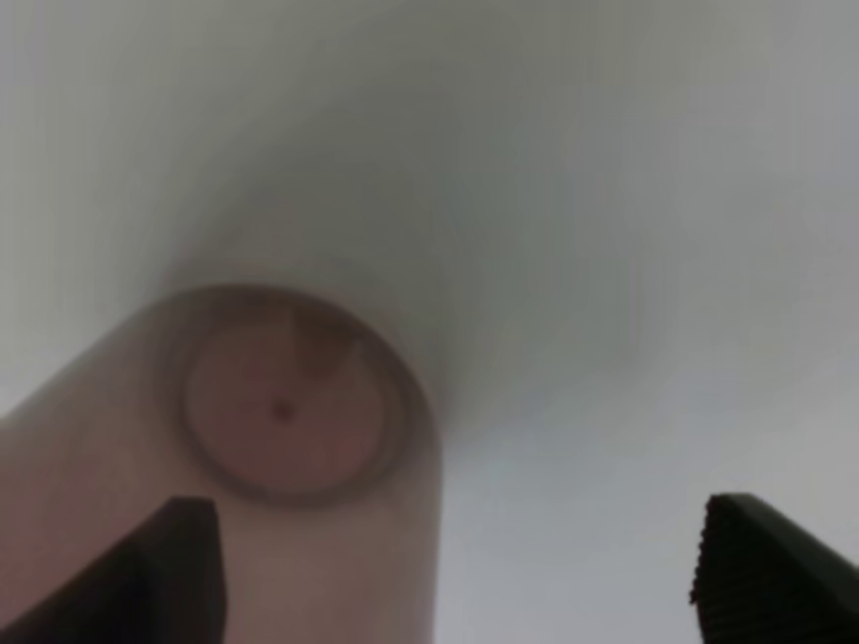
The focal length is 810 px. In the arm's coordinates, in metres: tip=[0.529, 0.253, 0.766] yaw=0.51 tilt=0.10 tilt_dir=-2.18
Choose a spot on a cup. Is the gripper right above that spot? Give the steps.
Cup: at (289, 409)
Going straight down, the gripper lands at: (468, 405)
Offset right in the picture ≈ -0.034 m
Offset up in the picture ≈ -0.001 m
Picture right, in the arm's axes = (cos(yaw), sin(yaw)) = (cos(0.51), sin(0.51)) = (0.873, 0.488)
Picture up, in the arm's axes = (-sin(yaw), cos(yaw)) = (-0.488, 0.873)
Move = offset right × picture right + offset up × picture up = -0.034 × (0.873, 0.488) + (-0.001) × (-0.488, 0.873) = (-0.029, -0.017) m
New position = tip + move = (0.529, 0.253) + (-0.029, -0.017) = (0.500, 0.236) m
Distance to move = √((-0.029)² + (-0.017)²) = 0.034 m
Lined up (within 0.02 m)? 0.034 ≥ 0.02, so no
